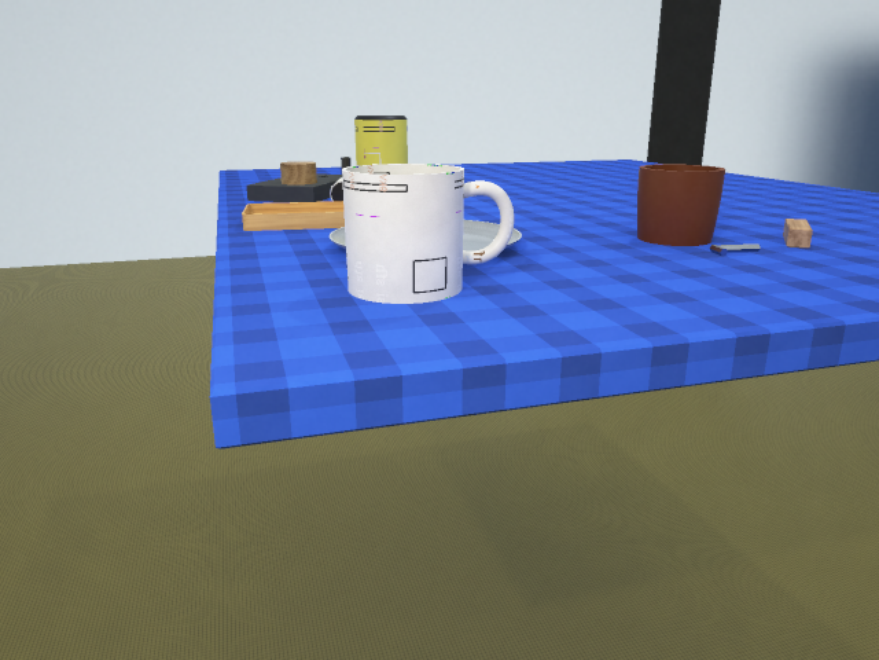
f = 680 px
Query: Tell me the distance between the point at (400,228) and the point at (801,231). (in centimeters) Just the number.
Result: 40.1
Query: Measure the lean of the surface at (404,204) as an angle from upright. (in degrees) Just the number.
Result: 0
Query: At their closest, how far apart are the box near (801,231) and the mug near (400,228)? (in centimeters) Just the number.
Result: 29.8
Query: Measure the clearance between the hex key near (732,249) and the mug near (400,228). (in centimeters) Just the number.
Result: 21.4
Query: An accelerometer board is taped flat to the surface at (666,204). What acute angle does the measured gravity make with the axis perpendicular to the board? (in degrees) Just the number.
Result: 87
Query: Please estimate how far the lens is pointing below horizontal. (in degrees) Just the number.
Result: 18
